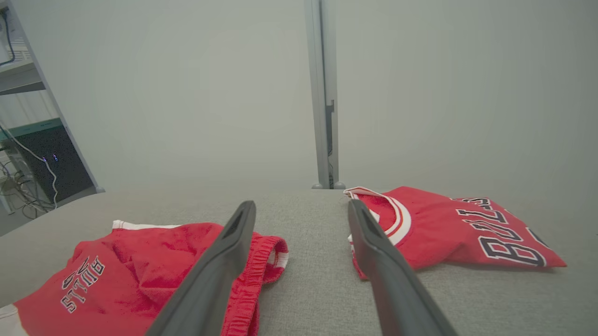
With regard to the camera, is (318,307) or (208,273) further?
(318,307)

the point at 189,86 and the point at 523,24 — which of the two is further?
the point at 189,86

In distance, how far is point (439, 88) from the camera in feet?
1.924

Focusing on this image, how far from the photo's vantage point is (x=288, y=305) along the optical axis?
0.227 metres

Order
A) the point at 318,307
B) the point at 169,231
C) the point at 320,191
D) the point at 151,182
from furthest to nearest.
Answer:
the point at 151,182 > the point at 320,191 > the point at 169,231 > the point at 318,307

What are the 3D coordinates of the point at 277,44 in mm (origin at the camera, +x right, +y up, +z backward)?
(-59, 390, -614)

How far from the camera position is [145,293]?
0.211 m

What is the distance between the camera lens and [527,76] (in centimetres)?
53.0

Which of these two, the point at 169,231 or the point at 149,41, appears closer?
the point at 169,231

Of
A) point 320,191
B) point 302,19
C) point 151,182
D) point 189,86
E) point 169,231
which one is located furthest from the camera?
point 151,182

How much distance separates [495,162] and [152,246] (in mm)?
833

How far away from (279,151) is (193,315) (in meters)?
0.711

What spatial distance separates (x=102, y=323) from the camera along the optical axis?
198 millimetres

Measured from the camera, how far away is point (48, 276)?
299 millimetres

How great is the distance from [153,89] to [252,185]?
1.468 ft

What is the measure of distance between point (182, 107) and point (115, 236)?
1.794 ft

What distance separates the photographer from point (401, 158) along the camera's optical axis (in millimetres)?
691

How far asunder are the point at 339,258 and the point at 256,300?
0.382 feet

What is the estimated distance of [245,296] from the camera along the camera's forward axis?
198 mm

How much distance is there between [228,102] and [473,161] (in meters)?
0.748

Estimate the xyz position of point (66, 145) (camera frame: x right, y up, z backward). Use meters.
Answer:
(-1.355, 0.248, -1.288)

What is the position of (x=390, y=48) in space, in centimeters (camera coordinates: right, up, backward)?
(23.0, 35.3, -57.0)

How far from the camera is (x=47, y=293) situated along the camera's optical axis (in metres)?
0.240
